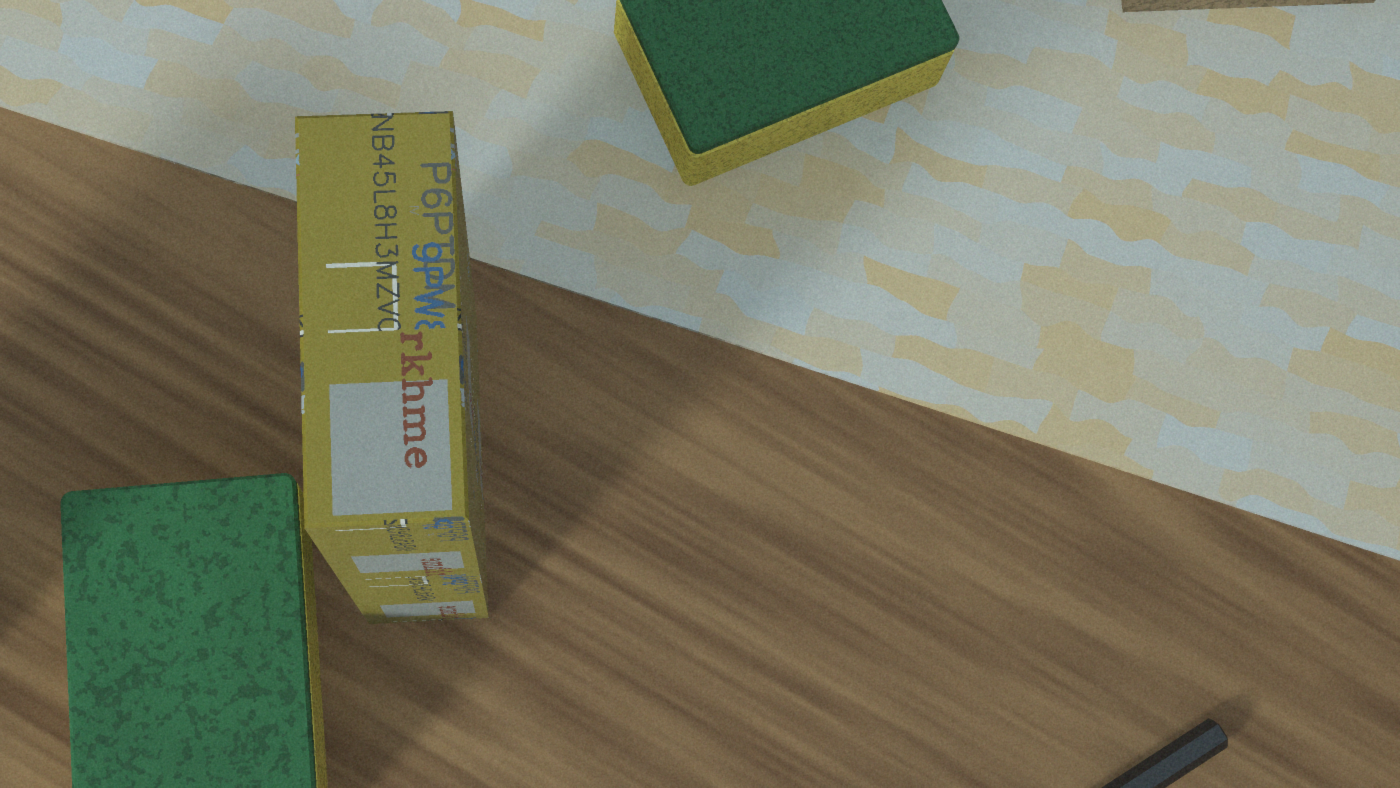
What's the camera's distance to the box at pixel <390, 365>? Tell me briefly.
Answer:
Estimated at 47.1 centimetres.
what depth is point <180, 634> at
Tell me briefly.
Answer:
About 59.5 centimetres.
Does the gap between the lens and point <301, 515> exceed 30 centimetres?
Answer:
yes
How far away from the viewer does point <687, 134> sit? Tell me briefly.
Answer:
It's 63.6 centimetres away.
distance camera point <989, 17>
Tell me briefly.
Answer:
Depth: 68.9 centimetres.
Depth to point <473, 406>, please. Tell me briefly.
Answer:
About 56.0 centimetres.
